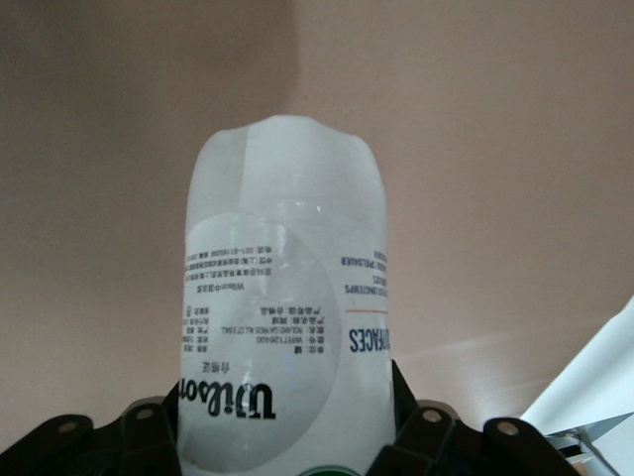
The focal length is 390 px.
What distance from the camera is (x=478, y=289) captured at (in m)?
0.41

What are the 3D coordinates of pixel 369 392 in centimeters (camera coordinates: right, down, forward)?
(1.4, 4.2, 10.7)

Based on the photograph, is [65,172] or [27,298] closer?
[65,172]

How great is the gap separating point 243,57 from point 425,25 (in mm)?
97

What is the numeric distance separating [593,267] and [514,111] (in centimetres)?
27.4

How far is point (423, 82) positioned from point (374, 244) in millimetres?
147

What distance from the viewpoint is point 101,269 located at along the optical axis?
0.900 feet

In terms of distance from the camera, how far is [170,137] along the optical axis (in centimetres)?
21.5

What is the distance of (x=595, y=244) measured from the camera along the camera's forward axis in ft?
1.29

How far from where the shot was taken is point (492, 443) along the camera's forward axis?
0.10 meters

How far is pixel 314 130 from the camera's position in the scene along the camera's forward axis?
0.12 metres

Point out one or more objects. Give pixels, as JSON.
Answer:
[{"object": "clear tube can", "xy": [285, 298]}]

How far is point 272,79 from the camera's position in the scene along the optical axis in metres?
0.20

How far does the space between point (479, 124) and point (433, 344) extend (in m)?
0.31

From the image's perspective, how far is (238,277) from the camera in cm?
10.4

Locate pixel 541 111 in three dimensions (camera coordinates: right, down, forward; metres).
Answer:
(0.149, -0.088, 0.256)

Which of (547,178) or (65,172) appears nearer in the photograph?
(65,172)

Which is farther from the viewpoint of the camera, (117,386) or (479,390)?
(479,390)
